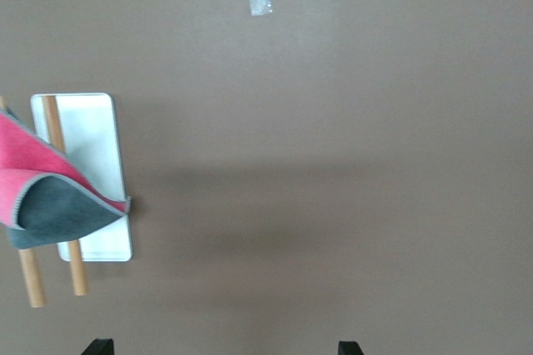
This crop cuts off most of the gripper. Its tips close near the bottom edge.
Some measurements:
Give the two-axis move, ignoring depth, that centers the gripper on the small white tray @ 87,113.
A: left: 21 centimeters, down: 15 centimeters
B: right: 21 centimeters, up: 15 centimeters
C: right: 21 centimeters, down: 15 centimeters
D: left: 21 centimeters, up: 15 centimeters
D
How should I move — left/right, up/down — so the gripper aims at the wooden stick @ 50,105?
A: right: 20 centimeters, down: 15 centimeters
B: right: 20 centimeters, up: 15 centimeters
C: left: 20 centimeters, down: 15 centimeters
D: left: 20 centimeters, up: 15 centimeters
D
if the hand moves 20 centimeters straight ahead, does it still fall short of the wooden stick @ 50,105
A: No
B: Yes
B
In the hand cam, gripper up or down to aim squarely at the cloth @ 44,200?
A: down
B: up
B
